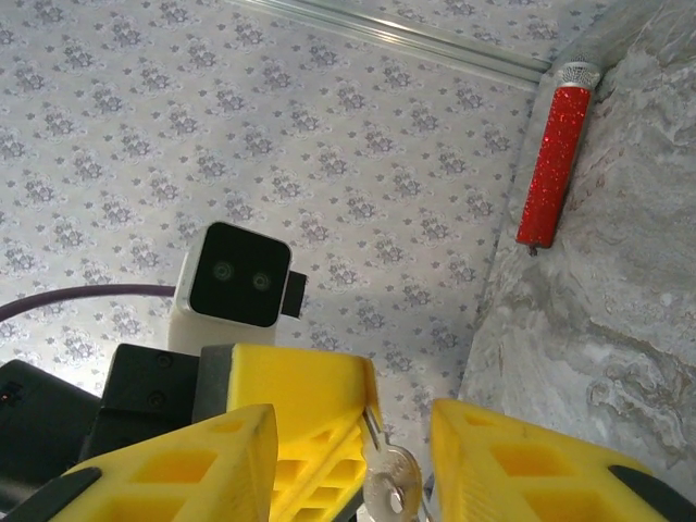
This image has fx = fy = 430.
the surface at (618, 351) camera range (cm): 34.7
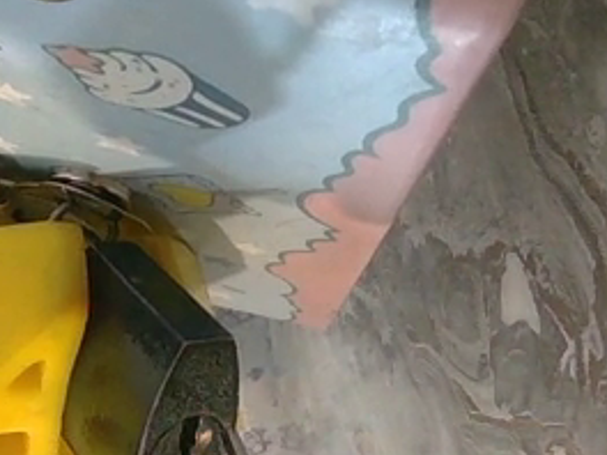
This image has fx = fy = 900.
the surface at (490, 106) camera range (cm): 20.8
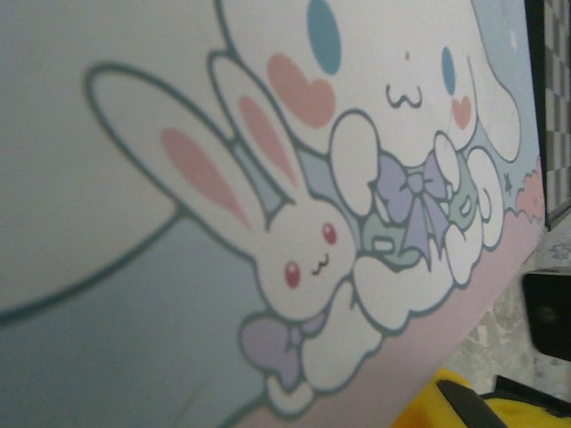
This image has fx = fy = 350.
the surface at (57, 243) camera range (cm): 2.6
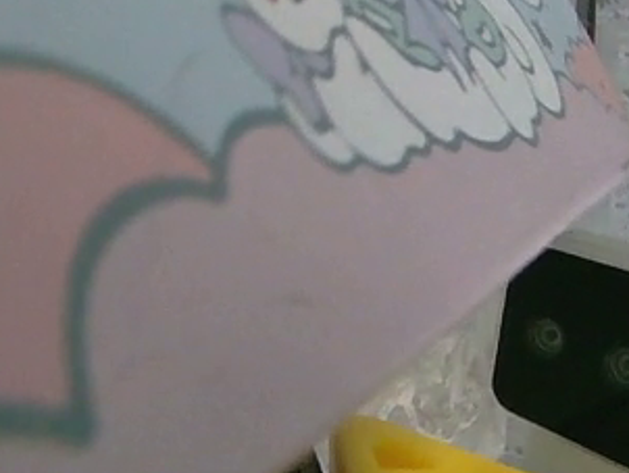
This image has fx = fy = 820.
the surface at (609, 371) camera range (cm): 18.0
